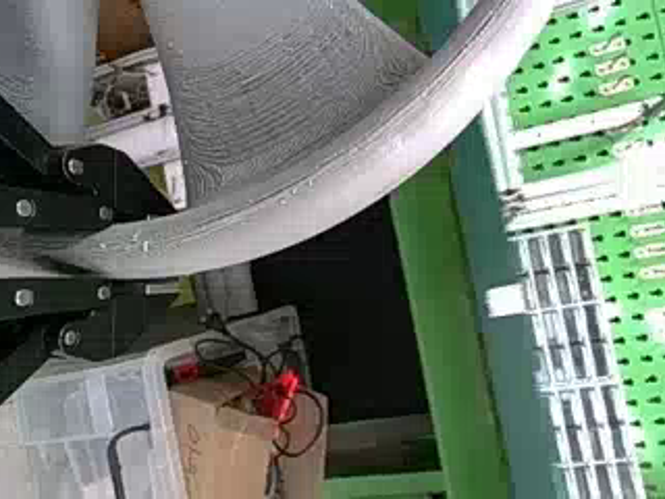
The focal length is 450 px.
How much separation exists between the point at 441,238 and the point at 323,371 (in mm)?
956

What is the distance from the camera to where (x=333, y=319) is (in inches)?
51.05

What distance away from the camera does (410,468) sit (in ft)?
3.543

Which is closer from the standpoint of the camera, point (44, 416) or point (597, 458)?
point (44, 416)

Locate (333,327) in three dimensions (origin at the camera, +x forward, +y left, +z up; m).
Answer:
(1.297, -0.004, -0.225)

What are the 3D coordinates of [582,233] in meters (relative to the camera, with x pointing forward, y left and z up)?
(0.905, -0.523, 0.033)

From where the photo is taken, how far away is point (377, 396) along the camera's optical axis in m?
1.269

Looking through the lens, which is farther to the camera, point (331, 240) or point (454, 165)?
point (331, 240)

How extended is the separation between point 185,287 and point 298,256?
320mm

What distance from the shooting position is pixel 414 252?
44.0 cm

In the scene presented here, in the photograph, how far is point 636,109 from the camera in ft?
3.252

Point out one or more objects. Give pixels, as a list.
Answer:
- gray wheel [333,198]

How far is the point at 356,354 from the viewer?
1.281 m

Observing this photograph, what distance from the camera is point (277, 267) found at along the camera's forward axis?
4.409 ft

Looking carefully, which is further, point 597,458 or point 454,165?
point 597,458

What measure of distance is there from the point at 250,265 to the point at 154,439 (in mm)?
717

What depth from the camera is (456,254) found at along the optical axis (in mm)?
428

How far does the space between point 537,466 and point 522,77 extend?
106.1 centimetres
